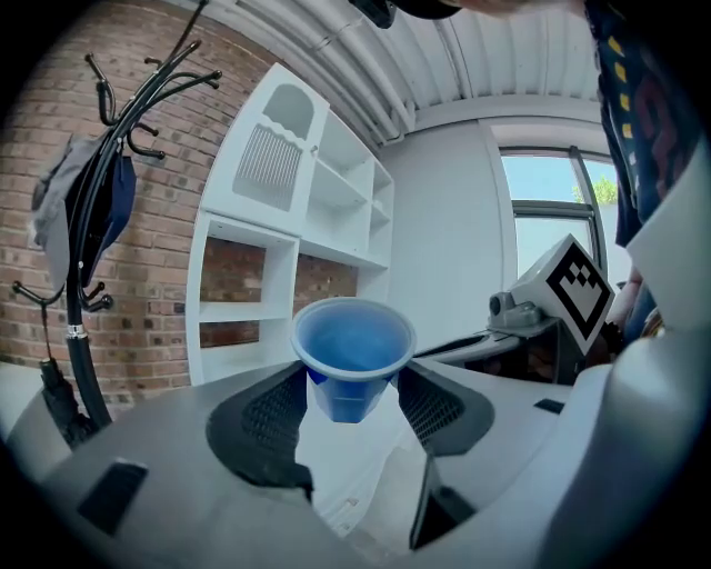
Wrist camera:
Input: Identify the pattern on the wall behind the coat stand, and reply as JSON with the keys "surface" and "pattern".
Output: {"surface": "wall", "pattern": "brick"}
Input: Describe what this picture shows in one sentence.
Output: A fisheye view from a gripper shows a blue cup between its dark jaws, with white shelving, a brick wall, a black coat stand and a window in the background.
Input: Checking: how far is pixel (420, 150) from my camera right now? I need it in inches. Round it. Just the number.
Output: 50
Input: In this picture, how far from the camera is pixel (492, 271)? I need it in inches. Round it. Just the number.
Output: 37
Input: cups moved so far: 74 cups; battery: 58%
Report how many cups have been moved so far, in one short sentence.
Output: So far, 74 cups have been moved.
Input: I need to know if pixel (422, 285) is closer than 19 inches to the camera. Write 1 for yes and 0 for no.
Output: 0
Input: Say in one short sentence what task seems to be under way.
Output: The gripper seems to be picking up or moving a blue cup.
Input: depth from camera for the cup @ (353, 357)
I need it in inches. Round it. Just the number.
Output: 4
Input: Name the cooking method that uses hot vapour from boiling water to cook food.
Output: Steaming
